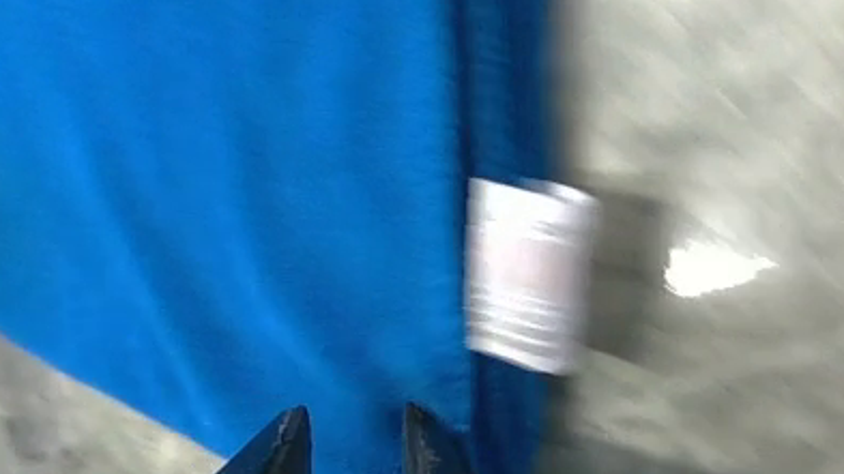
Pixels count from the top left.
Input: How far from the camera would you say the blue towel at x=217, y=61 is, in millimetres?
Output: about 175 mm
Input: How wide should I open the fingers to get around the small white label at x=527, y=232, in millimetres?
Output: about 18 mm
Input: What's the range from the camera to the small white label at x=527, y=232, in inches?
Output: about 4.6 in
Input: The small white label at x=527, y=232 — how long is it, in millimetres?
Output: about 27 mm
